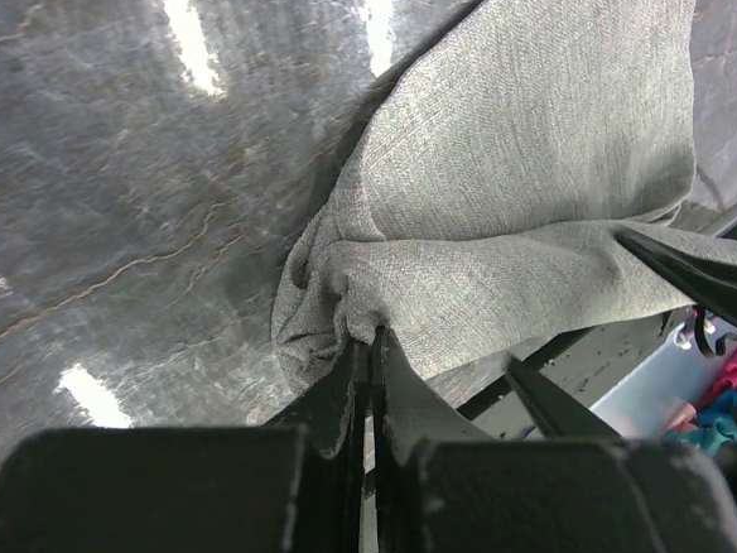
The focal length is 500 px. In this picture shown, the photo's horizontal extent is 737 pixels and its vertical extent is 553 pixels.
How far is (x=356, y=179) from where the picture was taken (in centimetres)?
13.9

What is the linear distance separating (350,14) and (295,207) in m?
0.050

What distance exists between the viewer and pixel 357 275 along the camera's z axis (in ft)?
0.465

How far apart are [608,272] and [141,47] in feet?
0.634

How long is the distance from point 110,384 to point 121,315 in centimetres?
2.2

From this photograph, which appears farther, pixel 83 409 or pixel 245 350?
pixel 245 350

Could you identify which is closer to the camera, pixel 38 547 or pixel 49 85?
pixel 38 547

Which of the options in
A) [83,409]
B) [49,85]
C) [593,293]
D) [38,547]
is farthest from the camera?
[593,293]

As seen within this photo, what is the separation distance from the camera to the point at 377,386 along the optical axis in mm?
97

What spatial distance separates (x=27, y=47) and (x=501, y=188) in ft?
0.475

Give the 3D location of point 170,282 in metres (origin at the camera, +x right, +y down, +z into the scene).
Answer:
(-0.050, 0.001, 0.125)

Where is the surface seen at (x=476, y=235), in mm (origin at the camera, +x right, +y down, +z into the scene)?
(41, -16, 187)

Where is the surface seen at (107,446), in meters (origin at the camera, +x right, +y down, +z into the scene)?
(-0.018, 0.012, 0.034)

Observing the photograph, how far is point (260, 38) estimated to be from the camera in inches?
4.23

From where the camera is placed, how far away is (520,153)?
178 millimetres

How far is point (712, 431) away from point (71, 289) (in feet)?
2.648

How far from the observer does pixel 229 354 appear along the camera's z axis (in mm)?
149

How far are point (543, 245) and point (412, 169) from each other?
7.5 centimetres

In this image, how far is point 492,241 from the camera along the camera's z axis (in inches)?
7.33

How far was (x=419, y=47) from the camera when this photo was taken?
13.3 cm

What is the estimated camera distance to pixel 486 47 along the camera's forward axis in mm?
145

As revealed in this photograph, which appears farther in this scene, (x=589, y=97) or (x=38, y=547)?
(x=589, y=97)

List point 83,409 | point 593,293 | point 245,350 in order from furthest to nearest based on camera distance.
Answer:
point 593,293 → point 245,350 → point 83,409
